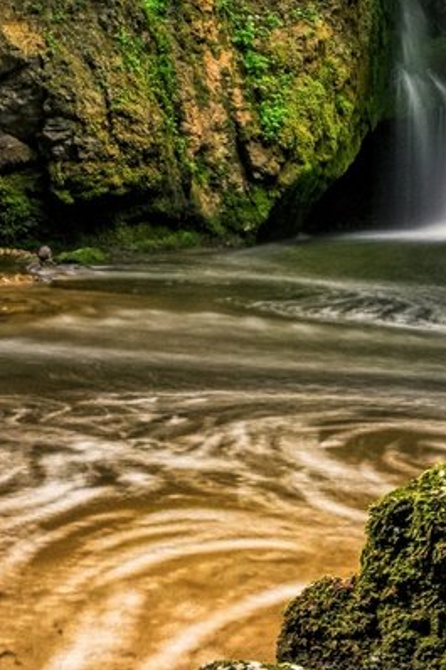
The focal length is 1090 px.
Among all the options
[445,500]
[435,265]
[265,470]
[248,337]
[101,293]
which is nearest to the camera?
[445,500]

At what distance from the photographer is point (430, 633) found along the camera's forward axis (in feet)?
8.86

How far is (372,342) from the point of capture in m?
9.55

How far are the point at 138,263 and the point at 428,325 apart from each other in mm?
5265

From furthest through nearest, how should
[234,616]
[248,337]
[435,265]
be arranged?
[435,265], [248,337], [234,616]

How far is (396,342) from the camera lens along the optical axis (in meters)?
9.61

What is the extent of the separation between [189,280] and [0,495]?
8.88 meters

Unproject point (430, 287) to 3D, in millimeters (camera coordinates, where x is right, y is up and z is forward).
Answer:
(2462, 587, 13362)

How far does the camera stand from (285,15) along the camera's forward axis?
59.4 ft

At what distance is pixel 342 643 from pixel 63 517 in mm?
1727

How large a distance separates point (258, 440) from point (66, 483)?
1.34m

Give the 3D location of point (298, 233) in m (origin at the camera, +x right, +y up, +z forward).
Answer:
(1.35, 1.85, 19.82)

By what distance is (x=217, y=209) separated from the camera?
17.2m

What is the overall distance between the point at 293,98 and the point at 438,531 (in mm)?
15692

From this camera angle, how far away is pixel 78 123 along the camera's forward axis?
618 inches

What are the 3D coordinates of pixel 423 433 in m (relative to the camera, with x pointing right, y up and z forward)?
(1.08, -0.53, 6.08)

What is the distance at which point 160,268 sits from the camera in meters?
14.4

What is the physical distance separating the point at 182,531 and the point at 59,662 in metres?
1.21

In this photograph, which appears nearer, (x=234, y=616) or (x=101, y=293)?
(x=234, y=616)

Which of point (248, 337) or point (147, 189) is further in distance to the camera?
point (147, 189)

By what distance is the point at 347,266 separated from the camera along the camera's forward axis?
15119mm

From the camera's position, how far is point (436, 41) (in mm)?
21543

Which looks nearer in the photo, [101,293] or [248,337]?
[248,337]
